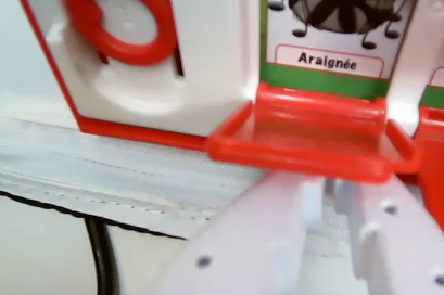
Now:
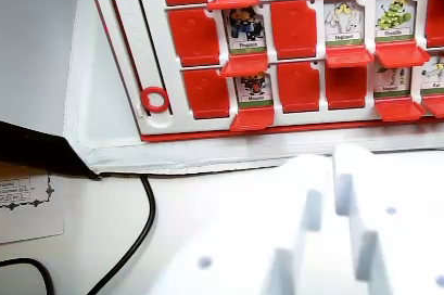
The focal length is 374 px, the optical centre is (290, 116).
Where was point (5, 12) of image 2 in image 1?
out of view
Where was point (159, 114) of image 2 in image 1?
[137, 69]
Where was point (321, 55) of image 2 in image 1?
out of view
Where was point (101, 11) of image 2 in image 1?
out of view
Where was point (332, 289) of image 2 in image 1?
out of view
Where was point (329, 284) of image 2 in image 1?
out of view
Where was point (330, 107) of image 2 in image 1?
out of view
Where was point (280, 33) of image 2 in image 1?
out of view
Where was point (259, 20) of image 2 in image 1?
out of view
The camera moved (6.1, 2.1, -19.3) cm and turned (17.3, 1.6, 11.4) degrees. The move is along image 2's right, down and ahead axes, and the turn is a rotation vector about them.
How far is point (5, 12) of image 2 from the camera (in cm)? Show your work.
In image 1: out of view, so can't triangulate
Estimated depth ≈ 23.9 cm
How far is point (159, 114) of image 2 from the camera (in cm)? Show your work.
In image 1: (137, 69)
Lens distortion: small
With the camera's turn undone = (137, 69) rotated by (-17.3, -1.6, -11.4) degrees = (126, 216)
Disparity in y = 216 - 114 = 102 px
Pixels from centre = 216 - 116 = 100 px
Depth = (focal length × move down - pixels from centre × move ahead) / disparity = (374 × 2.1 - 100 × (-19.3)) / 102 = (785.4 - (-1930)) / 102 = 2715.4 / 102 = 26.6 cm
